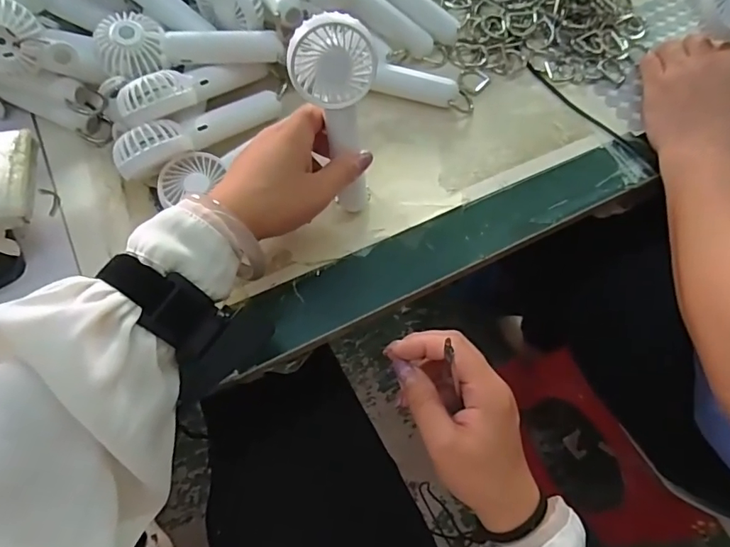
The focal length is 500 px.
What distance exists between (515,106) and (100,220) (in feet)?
1.26

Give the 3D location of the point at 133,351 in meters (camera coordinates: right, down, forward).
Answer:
(-0.124, 0.042, 0.263)

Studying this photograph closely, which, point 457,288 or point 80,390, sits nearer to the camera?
point 80,390

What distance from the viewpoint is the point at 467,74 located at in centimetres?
48.3

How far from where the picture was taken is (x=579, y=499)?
0.98 meters

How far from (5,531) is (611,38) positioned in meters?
0.60

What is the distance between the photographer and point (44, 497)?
231 millimetres

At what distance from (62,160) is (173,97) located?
0.453ft

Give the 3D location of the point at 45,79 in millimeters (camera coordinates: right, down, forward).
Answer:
(-258, -157, 400)

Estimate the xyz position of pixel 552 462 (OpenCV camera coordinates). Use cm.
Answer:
(38.4, 38.7, 101.9)

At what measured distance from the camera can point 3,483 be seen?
0.732 feet

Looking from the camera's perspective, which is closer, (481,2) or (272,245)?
(272,245)

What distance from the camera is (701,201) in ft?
1.25

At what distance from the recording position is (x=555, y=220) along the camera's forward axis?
0.43 m

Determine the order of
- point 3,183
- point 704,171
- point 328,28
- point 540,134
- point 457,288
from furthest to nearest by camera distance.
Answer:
point 457,288 → point 540,134 → point 704,171 → point 3,183 → point 328,28

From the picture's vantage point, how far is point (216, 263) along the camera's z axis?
0.970ft

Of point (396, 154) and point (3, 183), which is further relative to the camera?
point (396, 154)

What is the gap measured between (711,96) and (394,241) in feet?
0.96

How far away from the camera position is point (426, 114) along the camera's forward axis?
458 mm

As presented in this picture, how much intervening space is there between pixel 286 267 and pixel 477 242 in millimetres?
157

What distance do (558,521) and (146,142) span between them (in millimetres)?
382

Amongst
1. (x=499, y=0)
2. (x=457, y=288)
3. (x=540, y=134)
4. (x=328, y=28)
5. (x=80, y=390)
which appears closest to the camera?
(x=80, y=390)

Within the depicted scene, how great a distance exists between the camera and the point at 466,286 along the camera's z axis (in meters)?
1.12
